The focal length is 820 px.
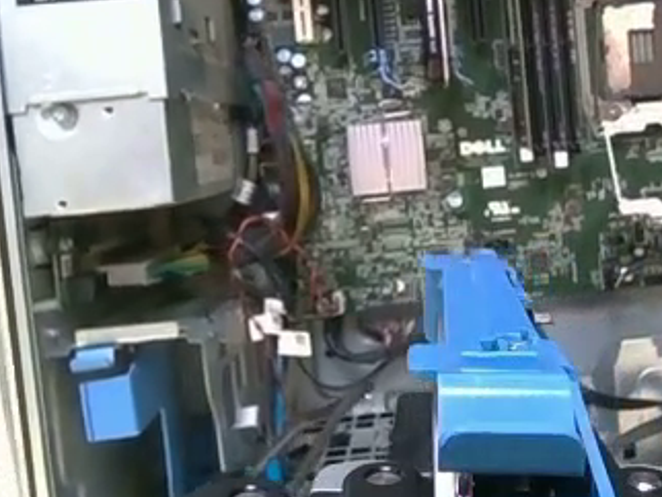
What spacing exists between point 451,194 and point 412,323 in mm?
83

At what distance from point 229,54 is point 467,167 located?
15.3 cm

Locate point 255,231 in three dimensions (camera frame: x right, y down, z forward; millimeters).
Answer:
(-39, -10, 437)

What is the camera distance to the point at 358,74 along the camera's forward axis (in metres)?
0.480

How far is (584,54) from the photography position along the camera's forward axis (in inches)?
18.32

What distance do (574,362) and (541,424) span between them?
1.364 feet

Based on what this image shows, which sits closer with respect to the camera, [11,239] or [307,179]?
[11,239]

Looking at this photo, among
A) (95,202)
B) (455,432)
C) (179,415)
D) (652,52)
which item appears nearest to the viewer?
(455,432)

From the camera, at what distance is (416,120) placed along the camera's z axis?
18.89 inches

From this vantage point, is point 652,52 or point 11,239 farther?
point 652,52

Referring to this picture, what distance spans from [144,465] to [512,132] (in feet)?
0.907

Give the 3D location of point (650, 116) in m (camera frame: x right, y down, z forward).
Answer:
(0.189, -0.078, 0.460)

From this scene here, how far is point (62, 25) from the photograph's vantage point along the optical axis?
34.4cm

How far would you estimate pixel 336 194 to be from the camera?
49.2 cm

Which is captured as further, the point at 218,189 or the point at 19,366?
the point at 218,189

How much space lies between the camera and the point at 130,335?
367 millimetres

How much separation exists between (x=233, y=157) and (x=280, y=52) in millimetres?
71

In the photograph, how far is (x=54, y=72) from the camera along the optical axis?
1.138 ft

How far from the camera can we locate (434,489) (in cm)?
11.2

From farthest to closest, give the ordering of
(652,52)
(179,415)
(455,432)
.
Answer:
(652,52) → (179,415) → (455,432)

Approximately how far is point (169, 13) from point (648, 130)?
0.937 ft

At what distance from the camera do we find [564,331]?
500 mm

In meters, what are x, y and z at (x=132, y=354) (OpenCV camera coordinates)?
(-0.087, 0.046, 0.379)
